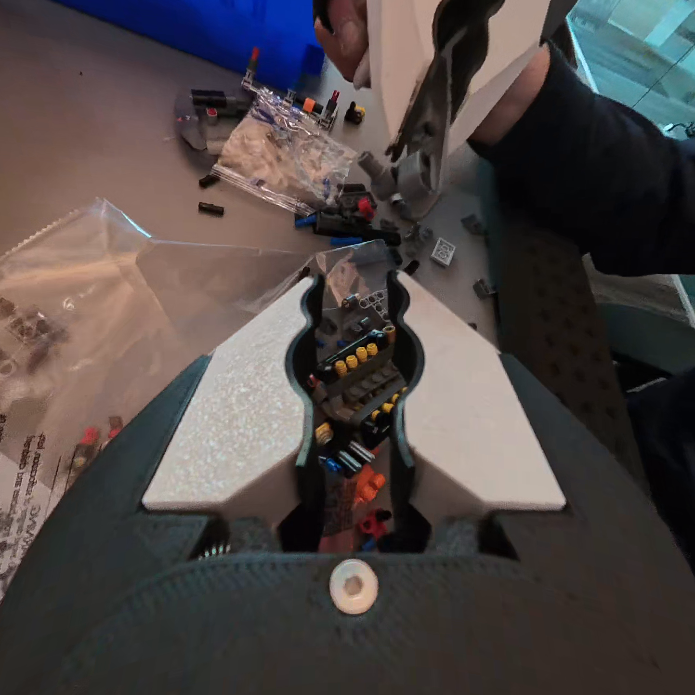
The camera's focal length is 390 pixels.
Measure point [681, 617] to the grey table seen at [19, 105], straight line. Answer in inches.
About 15 in.

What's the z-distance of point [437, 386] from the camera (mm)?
That's 85 mm.

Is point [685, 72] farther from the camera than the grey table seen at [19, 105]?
yes

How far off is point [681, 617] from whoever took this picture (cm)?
Roughly 5 cm.

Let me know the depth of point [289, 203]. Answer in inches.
11 in or so.

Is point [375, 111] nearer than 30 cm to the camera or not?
no

